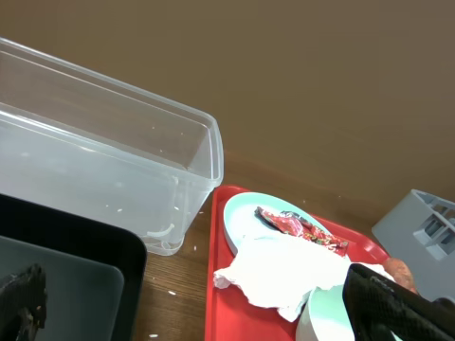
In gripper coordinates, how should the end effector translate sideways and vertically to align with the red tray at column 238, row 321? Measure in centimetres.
3.9 centimetres to the right, then 18.5 centimetres down
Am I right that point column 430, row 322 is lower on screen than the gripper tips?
yes
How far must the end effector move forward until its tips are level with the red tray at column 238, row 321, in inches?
5.1 inches
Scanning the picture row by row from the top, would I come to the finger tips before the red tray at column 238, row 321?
yes
